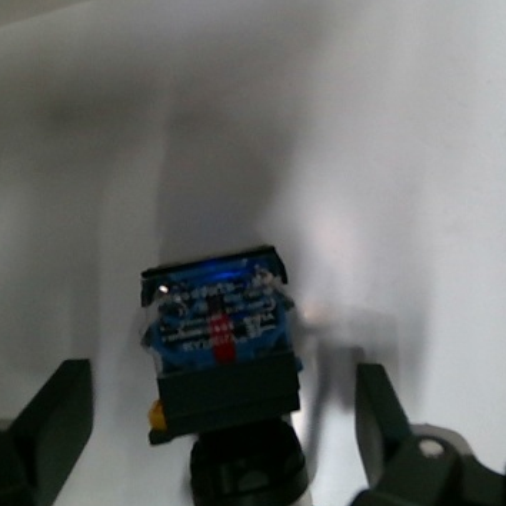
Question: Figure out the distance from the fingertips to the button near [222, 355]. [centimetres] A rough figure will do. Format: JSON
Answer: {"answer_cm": 4}

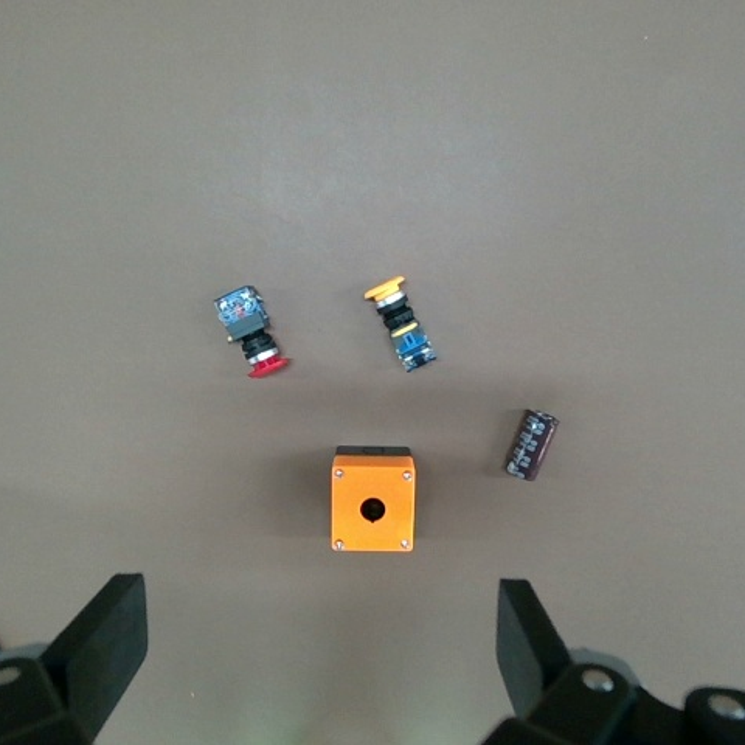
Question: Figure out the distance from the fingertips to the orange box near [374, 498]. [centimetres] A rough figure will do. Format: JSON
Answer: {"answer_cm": 38}

